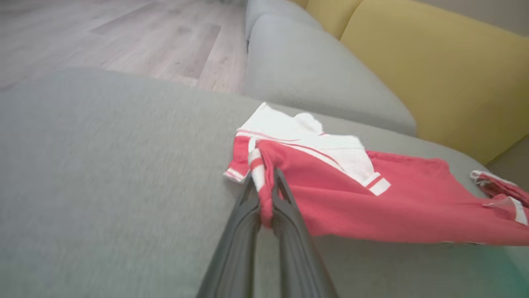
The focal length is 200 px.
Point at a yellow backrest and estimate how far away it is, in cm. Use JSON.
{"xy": [449, 61], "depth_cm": 66.0}
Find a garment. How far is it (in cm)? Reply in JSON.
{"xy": [415, 193], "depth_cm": 28.6}
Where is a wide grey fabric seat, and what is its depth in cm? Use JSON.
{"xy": [307, 75], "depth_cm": 62.4}
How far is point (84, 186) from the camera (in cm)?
18.6
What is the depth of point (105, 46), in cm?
110.4
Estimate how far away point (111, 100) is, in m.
0.282
